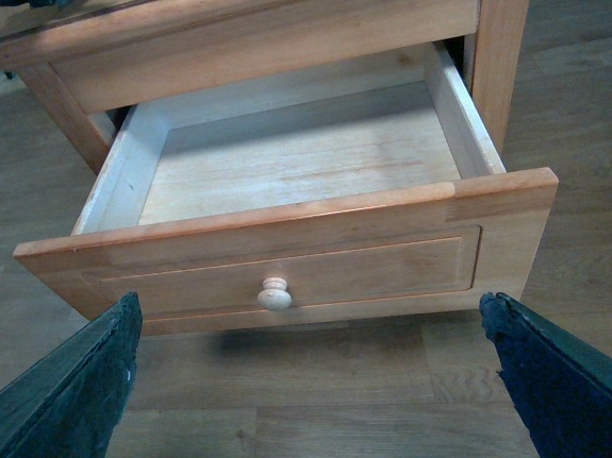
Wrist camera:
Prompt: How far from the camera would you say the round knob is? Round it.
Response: Close to 12 in.

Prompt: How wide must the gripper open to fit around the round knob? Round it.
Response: Around 1 in across.

